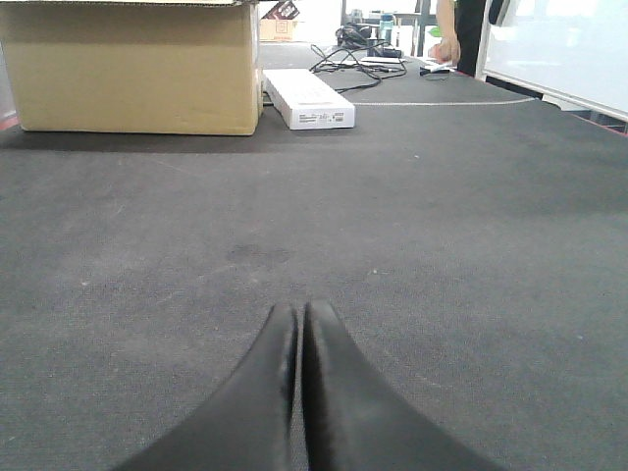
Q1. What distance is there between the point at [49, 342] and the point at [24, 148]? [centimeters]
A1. 61.0 centimeters

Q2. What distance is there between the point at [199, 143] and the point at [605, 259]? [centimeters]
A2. 68.2 centimeters

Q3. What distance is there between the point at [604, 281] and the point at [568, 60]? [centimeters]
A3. 98.5 centimeters

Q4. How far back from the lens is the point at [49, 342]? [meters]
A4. 0.384 meters

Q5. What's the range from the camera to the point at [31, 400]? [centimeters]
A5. 32.9 centimeters

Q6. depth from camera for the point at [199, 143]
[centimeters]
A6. 92.5 centimeters

